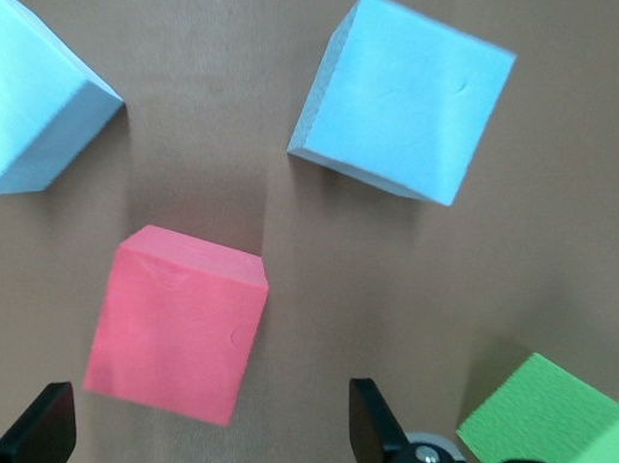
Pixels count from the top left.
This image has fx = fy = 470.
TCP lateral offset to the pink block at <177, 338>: 1.4 cm to the left.
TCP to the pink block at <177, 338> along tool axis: 1.7 cm.
